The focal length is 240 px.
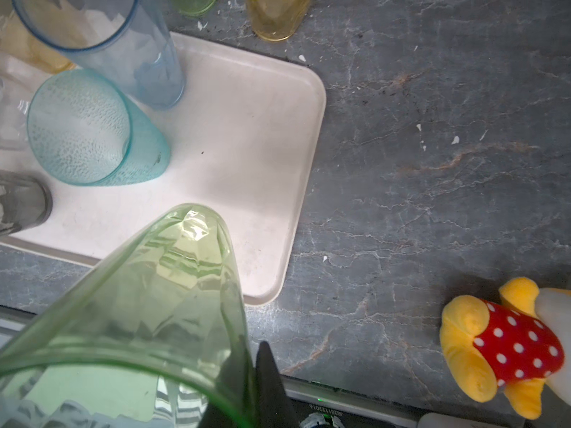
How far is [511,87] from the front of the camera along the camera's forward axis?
0.330 m

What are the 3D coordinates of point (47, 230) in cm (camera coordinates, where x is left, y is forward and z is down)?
(29.8, 26.1, 1.9)

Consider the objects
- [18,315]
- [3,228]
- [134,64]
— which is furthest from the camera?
[18,315]

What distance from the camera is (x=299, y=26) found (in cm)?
28.9

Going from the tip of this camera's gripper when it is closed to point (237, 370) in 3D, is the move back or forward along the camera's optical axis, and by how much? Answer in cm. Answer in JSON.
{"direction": "back", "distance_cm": 2.0}

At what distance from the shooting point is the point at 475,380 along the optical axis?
0.267 metres

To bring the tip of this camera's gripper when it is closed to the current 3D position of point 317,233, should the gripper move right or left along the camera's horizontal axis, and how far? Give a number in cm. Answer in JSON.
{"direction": "right", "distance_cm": 5.0}

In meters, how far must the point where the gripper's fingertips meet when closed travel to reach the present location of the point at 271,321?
0.231

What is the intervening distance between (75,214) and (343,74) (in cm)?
36.7

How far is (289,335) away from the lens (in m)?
0.316

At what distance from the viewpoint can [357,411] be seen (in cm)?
33.1

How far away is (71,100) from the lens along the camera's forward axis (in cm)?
15.9

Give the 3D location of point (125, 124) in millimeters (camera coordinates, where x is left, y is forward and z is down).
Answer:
(120, 164, -62)

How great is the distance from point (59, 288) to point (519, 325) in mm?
536

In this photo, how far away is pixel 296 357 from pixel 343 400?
0.083 meters

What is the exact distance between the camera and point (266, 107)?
0.288 meters

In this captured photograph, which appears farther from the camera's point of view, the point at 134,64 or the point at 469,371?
the point at 469,371

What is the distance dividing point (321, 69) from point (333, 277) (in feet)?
0.785

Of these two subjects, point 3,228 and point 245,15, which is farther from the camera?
point 245,15

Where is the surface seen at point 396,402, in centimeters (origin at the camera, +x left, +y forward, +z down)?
(-14.4, 34.2, 23.3)

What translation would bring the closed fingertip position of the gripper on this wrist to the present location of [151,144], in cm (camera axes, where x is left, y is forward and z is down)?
(11.1, 11.2, -11.0)

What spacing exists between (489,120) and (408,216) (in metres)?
0.143

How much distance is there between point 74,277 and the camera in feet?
0.892

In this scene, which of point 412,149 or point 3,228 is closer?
point 3,228

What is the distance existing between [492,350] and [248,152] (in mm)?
332

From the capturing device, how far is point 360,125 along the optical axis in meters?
0.309

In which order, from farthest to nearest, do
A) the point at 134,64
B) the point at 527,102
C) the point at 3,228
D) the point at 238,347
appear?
the point at 527,102, the point at 3,228, the point at 134,64, the point at 238,347
